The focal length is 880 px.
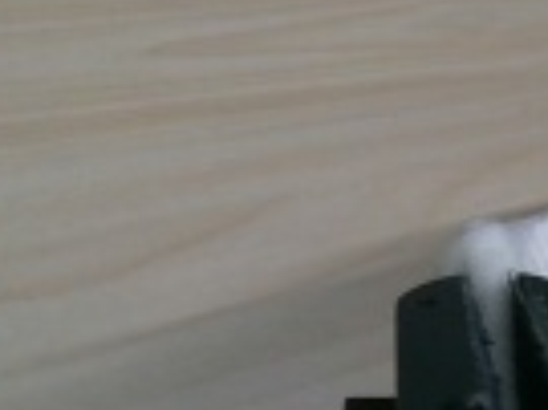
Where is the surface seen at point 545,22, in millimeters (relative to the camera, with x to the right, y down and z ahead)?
(91, -61, 290)

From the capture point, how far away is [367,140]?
224 millimetres

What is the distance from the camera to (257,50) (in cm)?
23.3

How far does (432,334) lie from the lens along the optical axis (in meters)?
0.096

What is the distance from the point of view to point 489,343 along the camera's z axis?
10.7 centimetres

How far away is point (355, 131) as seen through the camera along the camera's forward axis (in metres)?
0.224

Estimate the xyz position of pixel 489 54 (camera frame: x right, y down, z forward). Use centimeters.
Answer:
(6.6, -4.6, 26.6)

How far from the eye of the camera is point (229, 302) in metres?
0.180

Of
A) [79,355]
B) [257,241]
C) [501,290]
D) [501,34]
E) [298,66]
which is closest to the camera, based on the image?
[501,290]

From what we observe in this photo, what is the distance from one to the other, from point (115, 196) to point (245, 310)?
0.118 ft

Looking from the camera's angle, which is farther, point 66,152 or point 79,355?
point 66,152

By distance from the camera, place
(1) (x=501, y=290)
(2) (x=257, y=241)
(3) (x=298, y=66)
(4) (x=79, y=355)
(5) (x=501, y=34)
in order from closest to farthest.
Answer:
(1) (x=501, y=290), (4) (x=79, y=355), (2) (x=257, y=241), (3) (x=298, y=66), (5) (x=501, y=34)

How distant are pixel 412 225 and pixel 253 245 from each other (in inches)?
1.64

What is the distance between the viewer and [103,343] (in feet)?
0.546

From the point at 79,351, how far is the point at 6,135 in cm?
5.2

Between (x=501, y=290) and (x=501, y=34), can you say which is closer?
(x=501, y=290)

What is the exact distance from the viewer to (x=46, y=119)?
0.647 feet

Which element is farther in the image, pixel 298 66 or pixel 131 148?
pixel 298 66

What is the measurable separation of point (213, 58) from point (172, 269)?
6.7 cm

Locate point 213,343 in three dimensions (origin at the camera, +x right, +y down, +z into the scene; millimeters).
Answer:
(-11, 27, 172)

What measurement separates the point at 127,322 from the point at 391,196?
74mm

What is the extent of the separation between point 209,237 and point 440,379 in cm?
10.8

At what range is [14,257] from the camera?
173 mm
